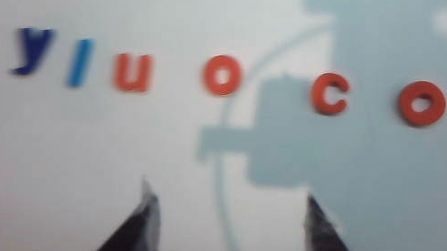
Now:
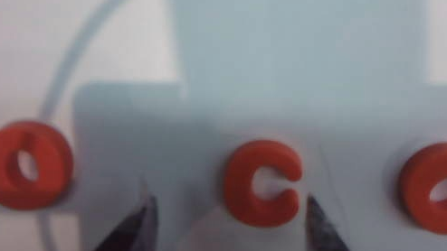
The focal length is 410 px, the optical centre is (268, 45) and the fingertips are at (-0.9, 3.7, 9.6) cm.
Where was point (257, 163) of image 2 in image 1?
[327, 83]
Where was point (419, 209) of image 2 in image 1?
[405, 111]
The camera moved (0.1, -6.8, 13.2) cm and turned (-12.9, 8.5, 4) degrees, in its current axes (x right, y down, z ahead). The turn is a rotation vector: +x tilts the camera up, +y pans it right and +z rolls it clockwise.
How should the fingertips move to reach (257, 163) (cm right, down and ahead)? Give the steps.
Same point in image 1: (327, 83)
Lens distortion: small
With the camera's turn undone = (327, 83) rotated by (12.9, -8.5, -4) degrees = (265, -12)
Parallax in y = -12 - 163 = -175 px
Pixels from centre = -12 - 45 = -57 px
Depth = (focal length × move down - pixels from centre × move ahead) / parallax = (410 × (-6.8) - (-57) × 13.2) / (-175) = (-2788 - (-752.4)) / (-175) = -2035.6 / (-175) = 11.6 cm
Right of the camera = (x - centre x) × depth / focal length = (257 - 268) × 11.6 / 410 = -0.3 cm
Down from the camera = (y - centre y) × depth / focal length = (163 - 45) × 11.6 / 410 = 3.3 cm
Offset = (right, down, depth) - fingertips = (-0.3, 3.3, 11.6) - (-0.9, 3.7, 9.6) = (0.6, -0.4, 2.0) cm
Between the fingers? no
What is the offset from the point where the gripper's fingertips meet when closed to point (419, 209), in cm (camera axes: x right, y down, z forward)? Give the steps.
Same point in image 1: (405, 111)
Lens distortion: small
With the camera's turn undone = (405, 111) rotated by (12.9, -8.5, -4) degrees = (340, 10)
Parallax in y = 10 - 209 = -199 px
Pixels from centre = 10 - 45 = -35 px
Depth = (focal length × move down - pixels from centre × move ahead) / parallax = (410 × (-6.8) - (-35) × 13.2) / (-199) = (-2788 - (-462)) / (-199) = -2326 / (-199) = 11.7 cm
Right of the camera = (x - centre x) × depth / focal length = (419 - 268) × 11.7 / 410 = 4.3 cm
Down from the camera = (y - centre y) × depth / focal length = (209 - 45) × 11.7 / 410 = 4.7 cm
Offset = (right, down, depth) - fingertips = (4.3, 4.7, 11.7) - (-0.9, 3.7, 9.6) = (5.2, 1.0, 2.1) cm
Between the fingers? no
